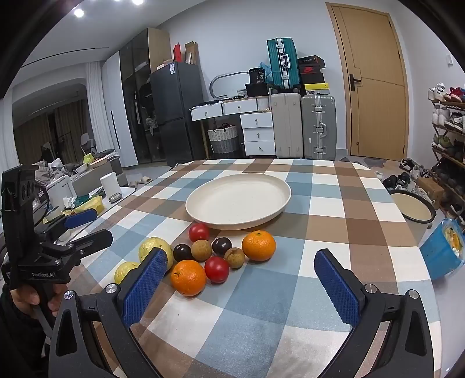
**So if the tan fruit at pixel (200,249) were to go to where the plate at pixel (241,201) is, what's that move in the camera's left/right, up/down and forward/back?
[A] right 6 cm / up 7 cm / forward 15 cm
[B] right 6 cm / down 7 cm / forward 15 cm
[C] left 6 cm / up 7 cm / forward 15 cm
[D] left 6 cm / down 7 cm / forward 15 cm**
[A] right 6 cm / up 7 cm / forward 15 cm

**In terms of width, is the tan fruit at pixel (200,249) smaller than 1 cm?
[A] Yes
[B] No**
[B] No

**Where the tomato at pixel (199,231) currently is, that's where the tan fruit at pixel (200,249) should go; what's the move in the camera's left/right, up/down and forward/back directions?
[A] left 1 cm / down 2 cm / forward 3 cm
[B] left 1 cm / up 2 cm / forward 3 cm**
[B] left 1 cm / up 2 cm / forward 3 cm

